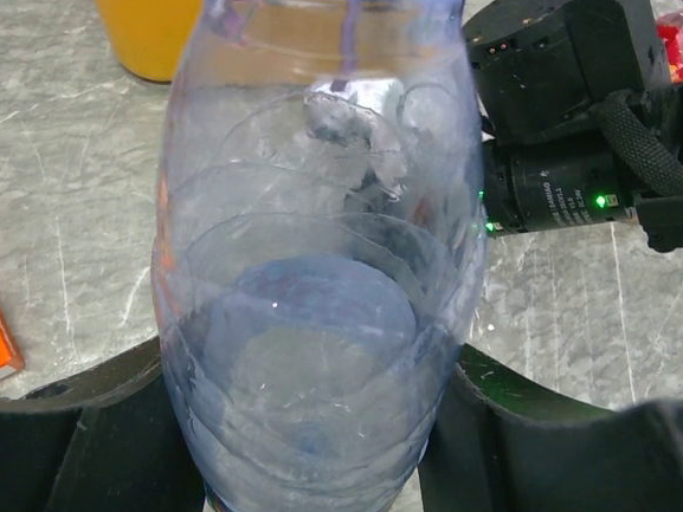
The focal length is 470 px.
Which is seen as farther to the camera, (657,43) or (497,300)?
(497,300)

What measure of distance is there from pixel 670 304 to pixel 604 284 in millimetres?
77

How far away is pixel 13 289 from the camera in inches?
12.29

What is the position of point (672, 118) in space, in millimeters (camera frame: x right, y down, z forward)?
(155, -64, 215)

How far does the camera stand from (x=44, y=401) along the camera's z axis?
0.07 metres

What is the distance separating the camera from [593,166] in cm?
21.9

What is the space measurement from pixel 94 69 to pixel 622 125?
1.330 feet

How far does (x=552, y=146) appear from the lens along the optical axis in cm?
23.0

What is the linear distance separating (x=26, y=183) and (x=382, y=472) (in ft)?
1.18

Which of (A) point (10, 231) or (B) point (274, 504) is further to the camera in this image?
(A) point (10, 231)

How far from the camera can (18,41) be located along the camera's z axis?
38.9 cm

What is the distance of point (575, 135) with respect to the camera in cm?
22.1

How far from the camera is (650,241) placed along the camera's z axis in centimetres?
21.2

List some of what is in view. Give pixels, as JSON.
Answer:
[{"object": "clear plastic water bottle", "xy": [315, 276]}]

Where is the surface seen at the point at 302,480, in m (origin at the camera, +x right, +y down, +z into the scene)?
(-0.008, 0.047, 0.096)

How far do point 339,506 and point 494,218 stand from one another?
195 millimetres

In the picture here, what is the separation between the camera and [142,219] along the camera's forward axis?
356 millimetres

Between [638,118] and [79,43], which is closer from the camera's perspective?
[638,118]
